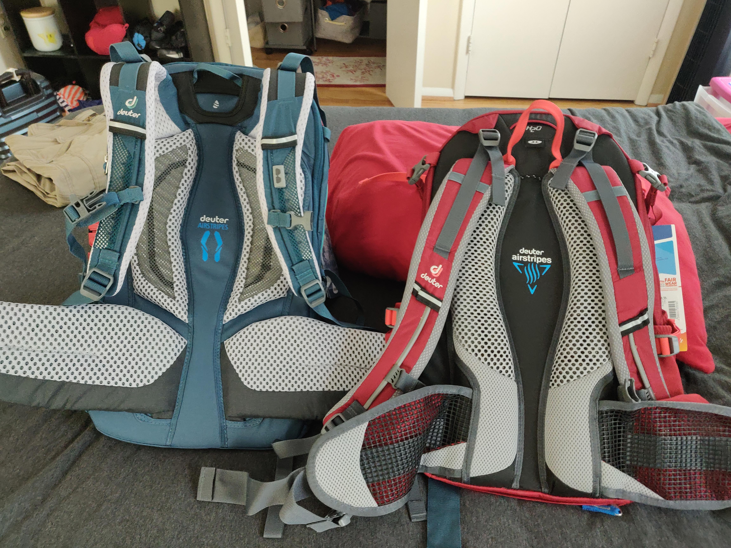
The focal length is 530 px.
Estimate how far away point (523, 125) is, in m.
0.690
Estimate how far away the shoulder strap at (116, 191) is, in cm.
65.2
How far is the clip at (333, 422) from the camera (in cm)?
63.4
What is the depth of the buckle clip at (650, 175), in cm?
71.2
